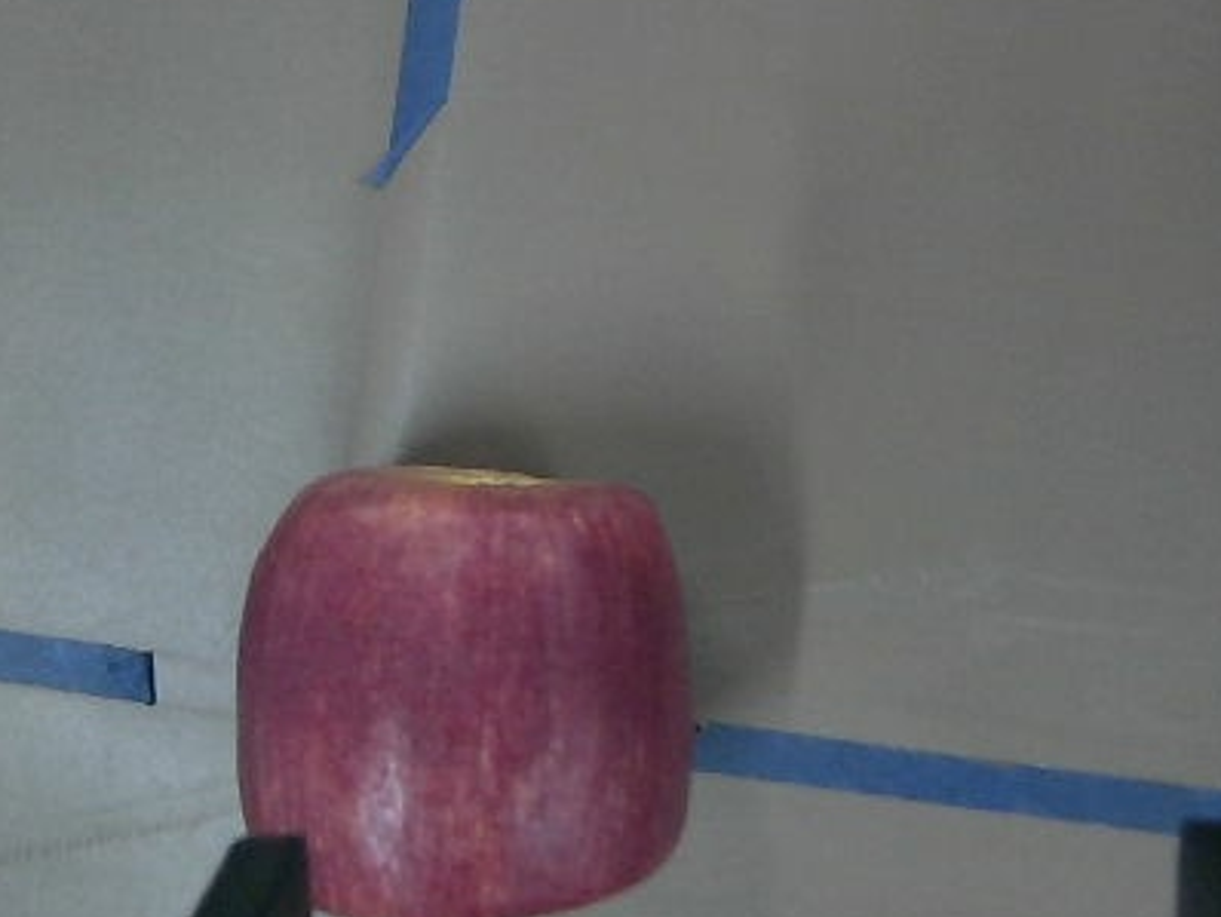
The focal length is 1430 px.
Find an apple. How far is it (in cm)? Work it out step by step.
Position in the image: (461, 636)
Edges: (240, 696), (688, 696)
Size in pixels = 688 - 240 = 448 px
True size ≈ 7.3 cm
Depth = focal length · true size / size in pixels = 1430 · 7.3 / 448 = 23.3 cm
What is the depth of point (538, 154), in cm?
27.3
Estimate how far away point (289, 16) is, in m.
0.27
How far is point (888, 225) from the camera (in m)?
0.27
